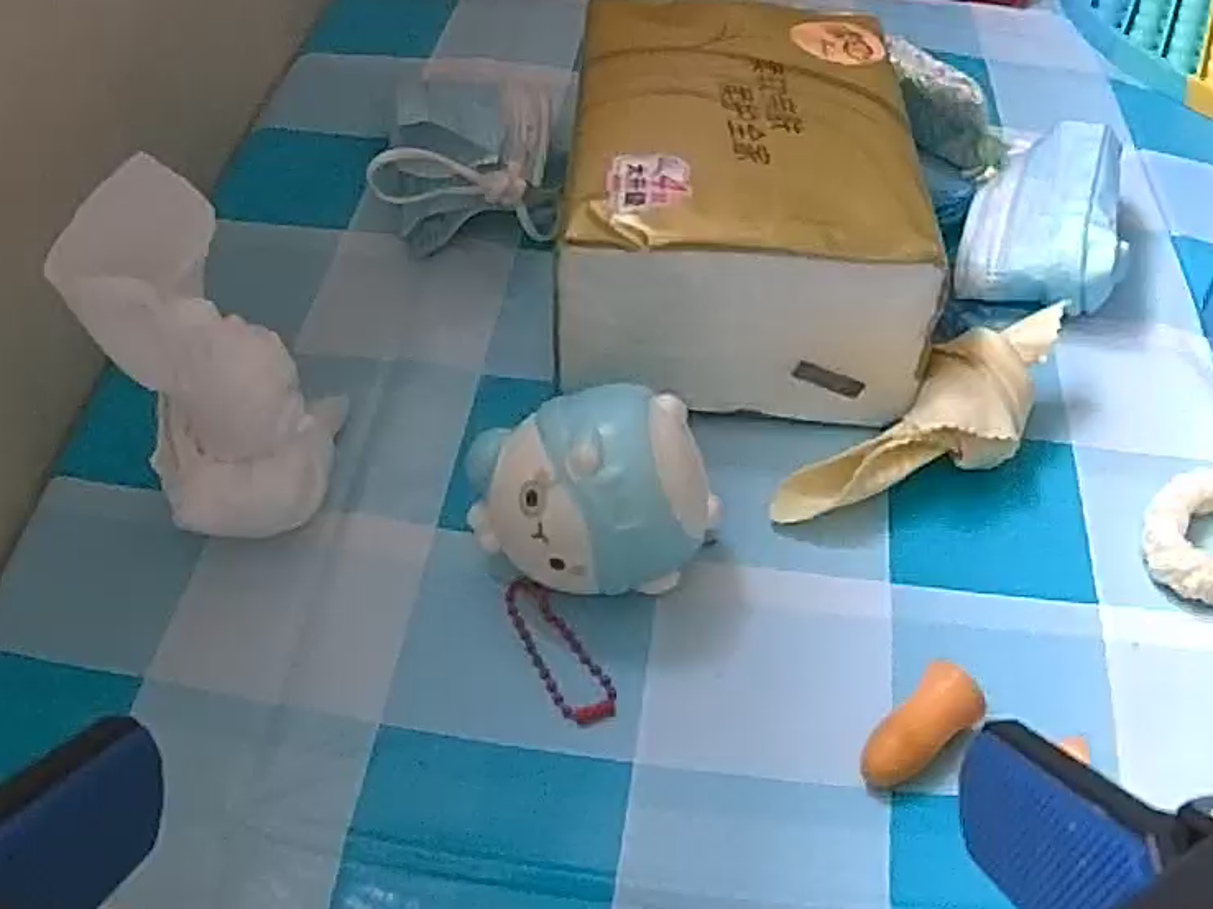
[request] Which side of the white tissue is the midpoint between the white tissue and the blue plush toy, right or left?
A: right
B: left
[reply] A
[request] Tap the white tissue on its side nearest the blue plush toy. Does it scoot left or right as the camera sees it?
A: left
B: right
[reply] A
